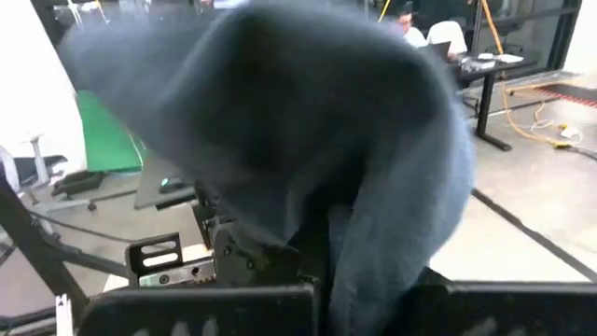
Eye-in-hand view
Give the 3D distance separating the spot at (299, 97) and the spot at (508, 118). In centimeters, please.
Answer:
415.7 centimeters
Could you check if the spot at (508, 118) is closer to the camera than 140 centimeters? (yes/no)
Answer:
No
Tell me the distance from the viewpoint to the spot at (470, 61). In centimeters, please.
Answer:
268.2 centimeters
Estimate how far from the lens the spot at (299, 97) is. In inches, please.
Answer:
3.3 inches
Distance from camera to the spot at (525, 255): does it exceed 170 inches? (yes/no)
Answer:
No
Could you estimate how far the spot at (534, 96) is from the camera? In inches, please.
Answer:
154.2 inches
